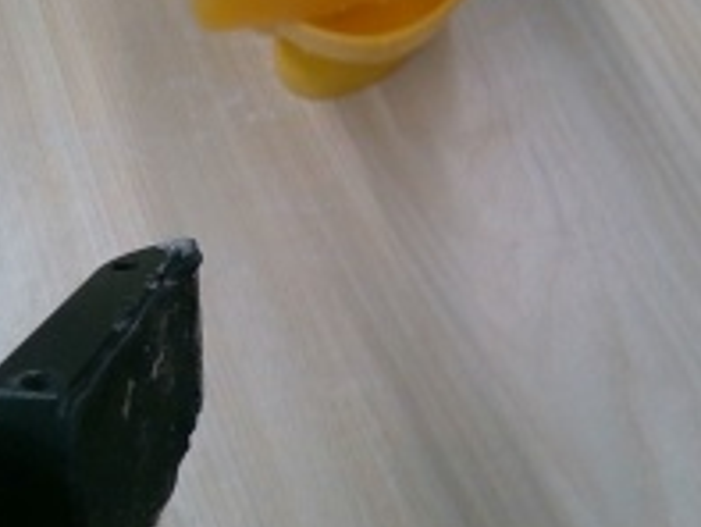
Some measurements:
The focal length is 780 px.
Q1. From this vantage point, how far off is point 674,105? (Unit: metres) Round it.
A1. 0.21 metres

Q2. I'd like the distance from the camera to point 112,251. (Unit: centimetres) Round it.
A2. 21 centimetres

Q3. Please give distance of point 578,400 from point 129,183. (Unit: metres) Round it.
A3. 0.13 metres

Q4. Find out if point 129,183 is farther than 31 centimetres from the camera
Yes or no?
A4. no

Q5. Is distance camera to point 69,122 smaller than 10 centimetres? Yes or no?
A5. no

